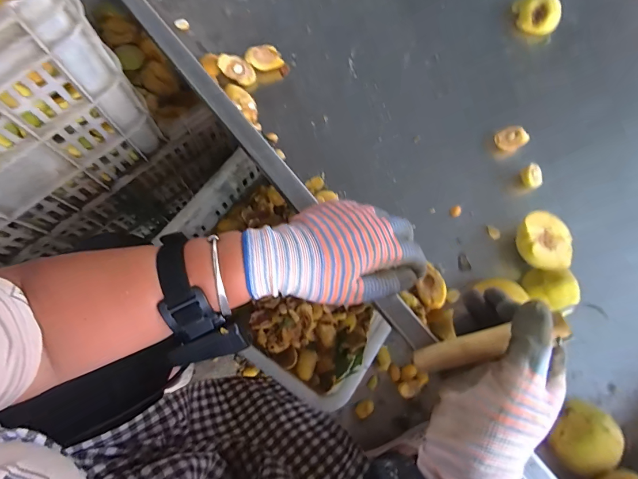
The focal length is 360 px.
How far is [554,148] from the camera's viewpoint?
1.463ft

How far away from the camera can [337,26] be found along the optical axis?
48.4cm

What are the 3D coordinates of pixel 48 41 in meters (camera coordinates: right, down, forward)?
(-0.254, -0.186, 0.334)

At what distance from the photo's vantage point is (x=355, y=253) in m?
0.298

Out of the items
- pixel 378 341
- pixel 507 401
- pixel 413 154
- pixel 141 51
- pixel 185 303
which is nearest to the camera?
pixel 507 401

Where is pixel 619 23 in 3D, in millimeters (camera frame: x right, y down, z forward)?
(415, -299, 492)

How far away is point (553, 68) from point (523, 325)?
1.345 feet

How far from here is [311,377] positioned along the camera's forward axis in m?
0.509

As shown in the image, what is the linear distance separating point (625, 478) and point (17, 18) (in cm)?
64.3

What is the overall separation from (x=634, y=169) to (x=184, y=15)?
61.3cm

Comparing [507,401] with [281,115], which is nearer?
[507,401]

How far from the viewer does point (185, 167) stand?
0.686 m

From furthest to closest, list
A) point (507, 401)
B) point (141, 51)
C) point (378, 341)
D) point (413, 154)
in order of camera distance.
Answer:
point (141, 51) > point (378, 341) > point (413, 154) > point (507, 401)

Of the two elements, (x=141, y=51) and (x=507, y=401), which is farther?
(x=141, y=51)

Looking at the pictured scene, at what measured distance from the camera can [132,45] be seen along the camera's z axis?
68.3 centimetres

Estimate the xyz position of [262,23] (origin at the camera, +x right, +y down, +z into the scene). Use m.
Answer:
(-0.077, -0.295, 0.486)

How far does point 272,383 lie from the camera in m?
0.568

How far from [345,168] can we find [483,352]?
9.80 inches

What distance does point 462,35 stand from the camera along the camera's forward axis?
487 millimetres

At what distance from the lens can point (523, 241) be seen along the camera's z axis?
0.375 meters

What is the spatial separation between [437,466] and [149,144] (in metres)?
0.539

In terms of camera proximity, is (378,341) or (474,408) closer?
(474,408)

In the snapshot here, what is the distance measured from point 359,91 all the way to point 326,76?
0.156 ft
